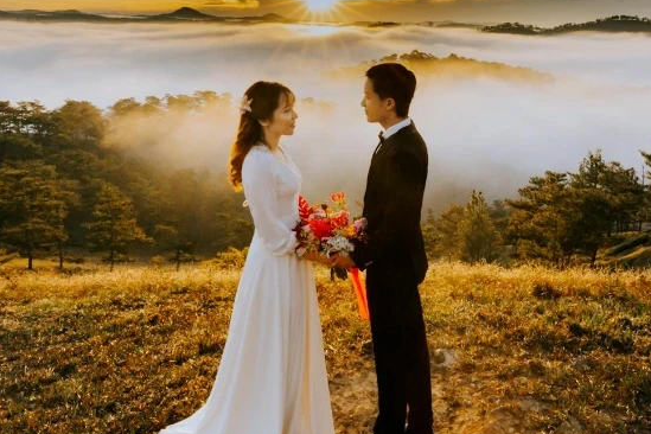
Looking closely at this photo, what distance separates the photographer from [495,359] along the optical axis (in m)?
7.46

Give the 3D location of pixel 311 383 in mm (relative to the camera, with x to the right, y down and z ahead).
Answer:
(-118, 1628, 5728)

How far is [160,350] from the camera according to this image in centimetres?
892

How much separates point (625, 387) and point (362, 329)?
389 centimetres

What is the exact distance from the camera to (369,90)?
4835 millimetres

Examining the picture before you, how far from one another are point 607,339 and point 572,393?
5.21 feet

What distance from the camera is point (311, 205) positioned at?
18.6 feet

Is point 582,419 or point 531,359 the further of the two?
point 531,359

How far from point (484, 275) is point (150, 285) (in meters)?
6.94

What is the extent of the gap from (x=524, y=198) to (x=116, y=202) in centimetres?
5167

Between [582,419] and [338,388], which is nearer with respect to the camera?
[582,419]

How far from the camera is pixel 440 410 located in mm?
6583

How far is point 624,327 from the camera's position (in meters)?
7.81

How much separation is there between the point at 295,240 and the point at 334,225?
369mm

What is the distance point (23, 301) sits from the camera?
12.0m

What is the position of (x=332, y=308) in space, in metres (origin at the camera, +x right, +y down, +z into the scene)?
(0.16, 1.61, 10.16)

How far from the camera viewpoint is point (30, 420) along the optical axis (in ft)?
24.3

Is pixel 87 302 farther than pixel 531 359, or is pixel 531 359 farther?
pixel 87 302

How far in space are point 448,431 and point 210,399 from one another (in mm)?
2535

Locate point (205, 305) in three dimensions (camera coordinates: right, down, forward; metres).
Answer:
(-2.18, 1.62, 10.92)

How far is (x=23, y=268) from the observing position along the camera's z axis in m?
67.3

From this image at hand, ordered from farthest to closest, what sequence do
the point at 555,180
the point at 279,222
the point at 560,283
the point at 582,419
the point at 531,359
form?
1. the point at 555,180
2. the point at 560,283
3. the point at 531,359
4. the point at 582,419
5. the point at 279,222

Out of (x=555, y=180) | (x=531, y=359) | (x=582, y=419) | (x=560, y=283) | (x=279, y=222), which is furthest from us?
(x=555, y=180)
